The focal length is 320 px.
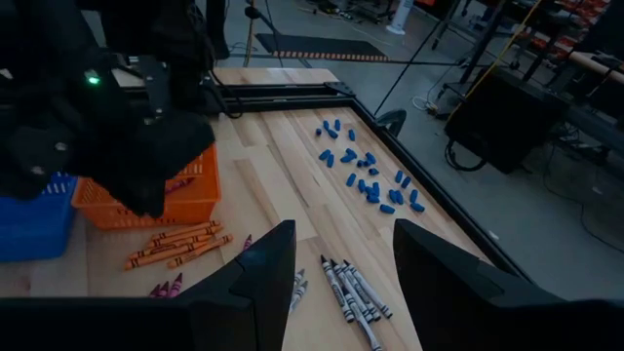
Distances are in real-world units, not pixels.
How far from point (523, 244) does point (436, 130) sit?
109.0cm

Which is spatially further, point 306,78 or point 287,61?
point 287,61

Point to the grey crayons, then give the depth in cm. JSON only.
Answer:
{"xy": [353, 291], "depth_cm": 39.3}

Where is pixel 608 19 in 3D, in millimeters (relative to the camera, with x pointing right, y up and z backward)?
(2625, 1409, -2831)

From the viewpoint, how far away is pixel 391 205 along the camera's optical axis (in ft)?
1.756

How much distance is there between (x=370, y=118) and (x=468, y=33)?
4.202 m

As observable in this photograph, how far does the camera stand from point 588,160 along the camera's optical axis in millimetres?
2478

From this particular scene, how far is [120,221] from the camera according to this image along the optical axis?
1.218 ft

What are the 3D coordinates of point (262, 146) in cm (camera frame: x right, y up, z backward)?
(-9.2, 5.3, -56.5)

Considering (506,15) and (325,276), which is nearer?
(325,276)

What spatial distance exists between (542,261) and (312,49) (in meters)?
2.605

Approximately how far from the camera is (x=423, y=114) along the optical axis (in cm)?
269.1

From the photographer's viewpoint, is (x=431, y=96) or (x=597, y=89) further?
(x=431, y=96)

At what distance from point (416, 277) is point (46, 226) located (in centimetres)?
43.4

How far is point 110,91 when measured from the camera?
23.4cm

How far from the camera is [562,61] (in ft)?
7.866

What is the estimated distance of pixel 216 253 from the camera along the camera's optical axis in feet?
1.288

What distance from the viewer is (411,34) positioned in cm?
450.0

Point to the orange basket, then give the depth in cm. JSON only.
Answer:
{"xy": [191, 207], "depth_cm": 37.8}
